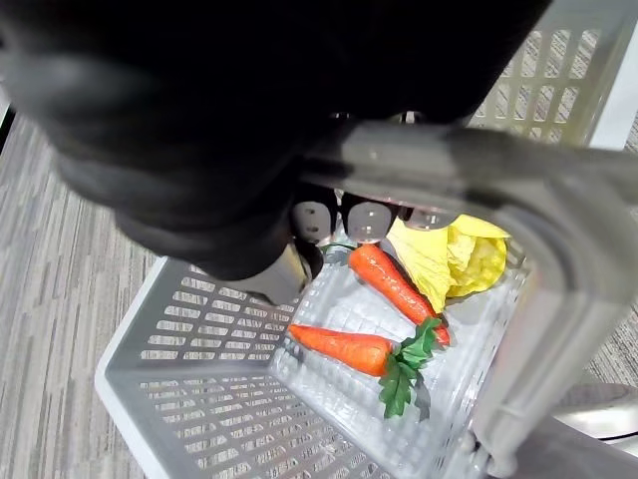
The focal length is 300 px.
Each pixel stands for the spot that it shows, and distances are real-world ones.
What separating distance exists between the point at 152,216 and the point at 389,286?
289 mm

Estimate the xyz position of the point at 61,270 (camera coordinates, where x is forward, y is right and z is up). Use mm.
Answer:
(1133, -949, -75)

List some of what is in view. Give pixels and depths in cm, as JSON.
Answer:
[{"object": "basket", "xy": [200, 400], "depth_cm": 27.0}]

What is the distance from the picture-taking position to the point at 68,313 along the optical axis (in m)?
1.01

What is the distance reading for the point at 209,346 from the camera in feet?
1.04

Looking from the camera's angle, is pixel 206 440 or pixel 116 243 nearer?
pixel 206 440

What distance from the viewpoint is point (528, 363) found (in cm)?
7.8

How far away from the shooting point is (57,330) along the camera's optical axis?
99.3cm

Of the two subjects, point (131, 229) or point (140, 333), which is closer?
point (131, 229)

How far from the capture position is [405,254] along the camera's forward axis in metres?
0.30

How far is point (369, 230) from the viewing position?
0.10m

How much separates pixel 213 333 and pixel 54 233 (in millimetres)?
1398

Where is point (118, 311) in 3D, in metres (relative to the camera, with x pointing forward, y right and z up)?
(0.931, -0.600, -0.189)

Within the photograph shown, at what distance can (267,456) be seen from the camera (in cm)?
26.1

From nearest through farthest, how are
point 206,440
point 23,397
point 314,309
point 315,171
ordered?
point 315,171 < point 206,440 < point 314,309 < point 23,397

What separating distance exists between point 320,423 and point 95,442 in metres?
0.78

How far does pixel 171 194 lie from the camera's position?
2.22 inches

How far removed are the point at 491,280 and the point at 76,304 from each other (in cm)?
122.2
